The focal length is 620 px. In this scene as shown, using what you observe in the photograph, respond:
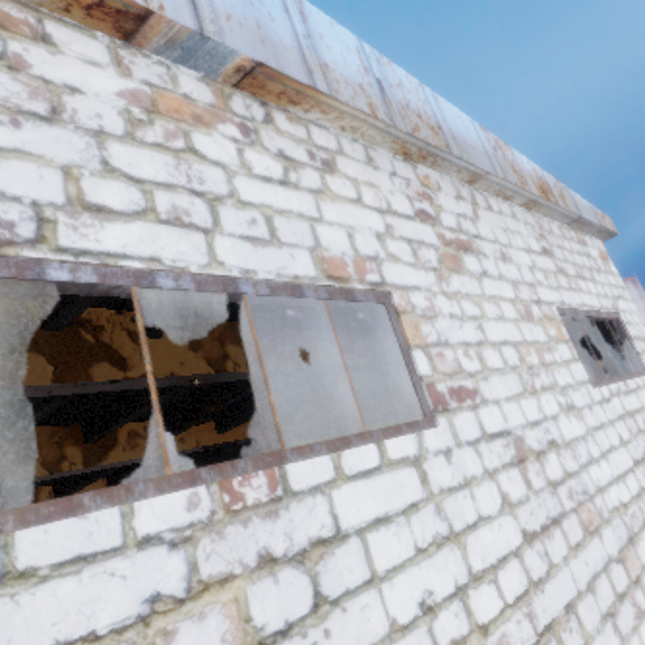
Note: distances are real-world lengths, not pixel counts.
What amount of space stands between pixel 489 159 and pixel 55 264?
216 inches

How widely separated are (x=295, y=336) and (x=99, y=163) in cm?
787

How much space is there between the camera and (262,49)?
4.27 metres

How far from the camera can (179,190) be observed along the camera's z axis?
11.7 ft

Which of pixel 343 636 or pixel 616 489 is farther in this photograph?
pixel 616 489

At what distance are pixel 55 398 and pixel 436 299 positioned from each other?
712 centimetres

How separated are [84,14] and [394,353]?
292cm

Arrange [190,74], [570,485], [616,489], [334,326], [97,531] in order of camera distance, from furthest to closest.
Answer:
1. [334,326]
2. [616,489]
3. [570,485]
4. [190,74]
5. [97,531]

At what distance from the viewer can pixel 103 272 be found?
3036 mm

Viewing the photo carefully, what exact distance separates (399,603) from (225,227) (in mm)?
2249

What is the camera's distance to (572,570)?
491cm

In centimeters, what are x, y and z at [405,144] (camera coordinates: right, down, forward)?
(81, -173, 574)

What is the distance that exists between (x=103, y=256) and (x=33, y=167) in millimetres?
501

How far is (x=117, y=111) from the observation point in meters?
3.47

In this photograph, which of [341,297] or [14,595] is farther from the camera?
[341,297]

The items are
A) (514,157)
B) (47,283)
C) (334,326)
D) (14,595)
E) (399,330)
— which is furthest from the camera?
(334,326)

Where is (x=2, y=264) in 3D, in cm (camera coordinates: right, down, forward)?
(-126, -26, 272)

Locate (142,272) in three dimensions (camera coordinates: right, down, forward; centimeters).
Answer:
(-86, -27, 319)

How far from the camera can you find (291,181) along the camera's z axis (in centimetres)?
439

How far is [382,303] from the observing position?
464cm

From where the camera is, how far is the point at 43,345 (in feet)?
25.8

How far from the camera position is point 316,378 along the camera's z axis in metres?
13.1

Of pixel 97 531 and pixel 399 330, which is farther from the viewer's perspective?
pixel 399 330
